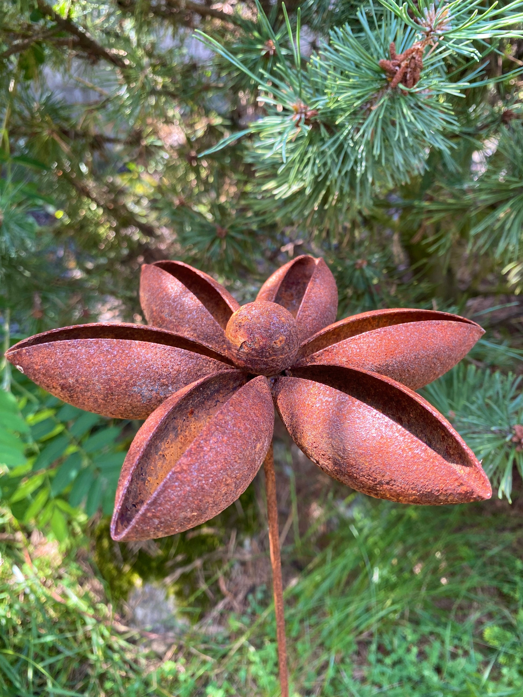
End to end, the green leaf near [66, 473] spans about 4.5 cm.
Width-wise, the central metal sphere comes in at 3.9 cm.
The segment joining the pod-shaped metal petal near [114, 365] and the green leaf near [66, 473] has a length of 28.2 cm.
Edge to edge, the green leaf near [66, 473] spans 1.7 cm.
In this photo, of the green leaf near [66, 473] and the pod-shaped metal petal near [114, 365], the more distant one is the green leaf.
